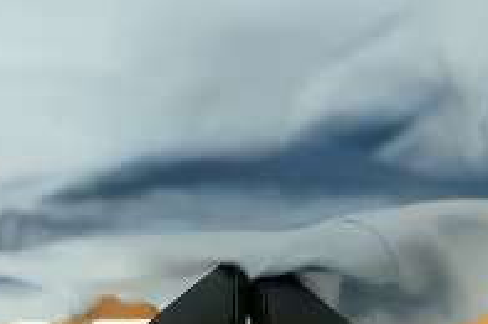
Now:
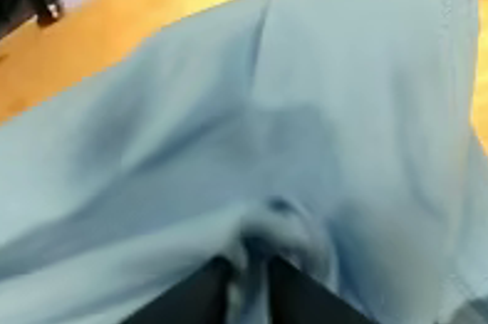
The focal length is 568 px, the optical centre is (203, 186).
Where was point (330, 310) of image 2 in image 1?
on the gripper
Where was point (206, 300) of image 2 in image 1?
on the gripper
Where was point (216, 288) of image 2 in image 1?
on the gripper
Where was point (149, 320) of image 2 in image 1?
on the gripper
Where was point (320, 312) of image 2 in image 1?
on the gripper
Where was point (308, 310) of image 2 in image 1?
on the gripper
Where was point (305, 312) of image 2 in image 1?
on the gripper
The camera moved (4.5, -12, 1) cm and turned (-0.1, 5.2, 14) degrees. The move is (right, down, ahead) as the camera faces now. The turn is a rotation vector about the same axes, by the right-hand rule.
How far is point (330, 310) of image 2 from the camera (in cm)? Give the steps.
Match in image 1: it moves with the camera, so can't triangulate
Estimated depth ~ 12.2 cm
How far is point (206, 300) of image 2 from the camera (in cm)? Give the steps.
Match in image 1: it moves with the camera, so can't triangulate
Estimated depth ~ 13.0 cm
